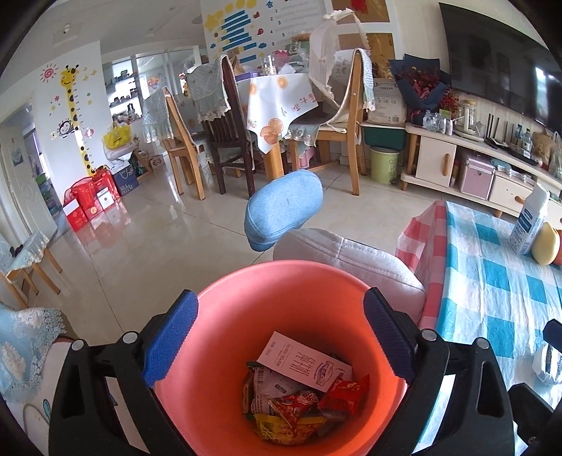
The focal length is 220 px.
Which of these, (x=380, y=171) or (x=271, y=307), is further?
(x=380, y=171)

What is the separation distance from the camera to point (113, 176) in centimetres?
196.5

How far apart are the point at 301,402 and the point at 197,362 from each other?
0.148 metres

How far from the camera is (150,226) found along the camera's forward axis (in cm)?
140.4

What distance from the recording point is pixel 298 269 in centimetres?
22.1

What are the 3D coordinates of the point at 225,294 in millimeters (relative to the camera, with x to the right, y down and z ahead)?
(-61, 67, 218)

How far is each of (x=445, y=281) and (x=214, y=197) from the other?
5.132ft

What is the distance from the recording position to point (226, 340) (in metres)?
0.232

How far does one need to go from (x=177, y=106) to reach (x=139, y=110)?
2.465 m

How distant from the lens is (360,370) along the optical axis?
0.744ft

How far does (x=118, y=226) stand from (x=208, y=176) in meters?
0.942

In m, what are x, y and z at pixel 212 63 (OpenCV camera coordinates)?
(-0.366, -0.883, 0.828)

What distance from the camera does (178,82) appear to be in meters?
3.135

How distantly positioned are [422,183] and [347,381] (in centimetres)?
133.3

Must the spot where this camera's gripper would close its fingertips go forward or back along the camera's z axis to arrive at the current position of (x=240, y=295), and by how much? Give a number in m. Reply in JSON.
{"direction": "forward", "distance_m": 0.096}

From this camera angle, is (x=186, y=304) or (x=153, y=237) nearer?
(x=186, y=304)

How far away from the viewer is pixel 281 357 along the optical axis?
25.8 cm

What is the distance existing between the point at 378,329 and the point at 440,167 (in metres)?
1.384

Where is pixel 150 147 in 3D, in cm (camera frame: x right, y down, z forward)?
(-194.0, -125.5, 257.9)

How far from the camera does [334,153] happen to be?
1727 mm

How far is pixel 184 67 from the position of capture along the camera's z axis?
3.078 metres

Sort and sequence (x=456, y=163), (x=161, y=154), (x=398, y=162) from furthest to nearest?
(x=161, y=154), (x=398, y=162), (x=456, y=163)

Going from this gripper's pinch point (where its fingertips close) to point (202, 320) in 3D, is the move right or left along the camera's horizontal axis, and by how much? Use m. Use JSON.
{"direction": "left", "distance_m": 0.083}

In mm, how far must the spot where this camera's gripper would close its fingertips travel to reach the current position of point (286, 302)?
122

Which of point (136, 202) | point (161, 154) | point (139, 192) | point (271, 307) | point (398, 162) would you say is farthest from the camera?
point (161, 154)

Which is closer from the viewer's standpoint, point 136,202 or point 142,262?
point 142,262

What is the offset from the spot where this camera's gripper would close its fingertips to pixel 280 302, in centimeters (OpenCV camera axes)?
(-0.3, 4.8, 11.4)
